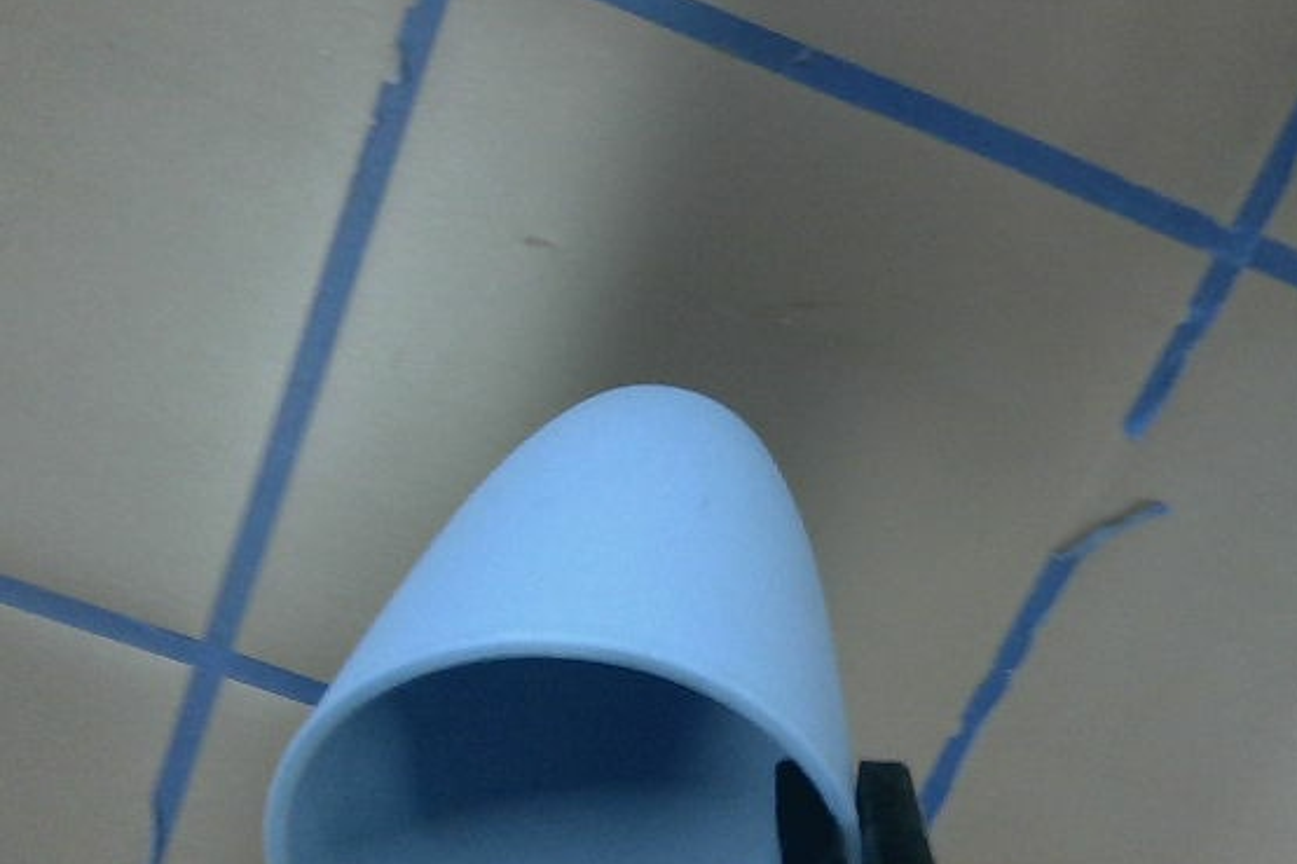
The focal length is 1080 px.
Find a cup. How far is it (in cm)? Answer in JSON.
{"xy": [544, 745], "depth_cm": 19.3}
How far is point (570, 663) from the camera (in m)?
0.209
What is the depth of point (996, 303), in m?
0.320
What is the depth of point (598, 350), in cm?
32.1
